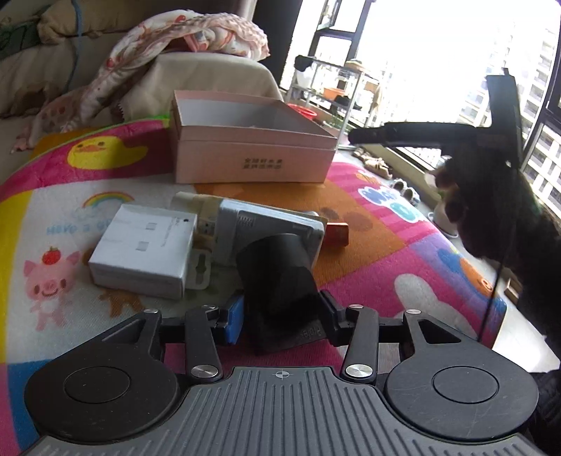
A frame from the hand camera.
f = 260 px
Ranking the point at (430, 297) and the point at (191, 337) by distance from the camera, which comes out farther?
The point at (430, 297).
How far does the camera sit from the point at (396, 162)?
Roughly 207.4 centimetres.
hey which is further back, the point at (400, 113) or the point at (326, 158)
The point at (400, 113).
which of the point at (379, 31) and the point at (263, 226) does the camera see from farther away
The point at (379, 31).
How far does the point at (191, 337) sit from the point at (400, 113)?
Roughly 275.8 centimetres.
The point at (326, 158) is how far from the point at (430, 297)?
Roughly 21.6 centimetres.
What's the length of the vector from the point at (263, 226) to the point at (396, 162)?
Roughly 223.4 centimetres.
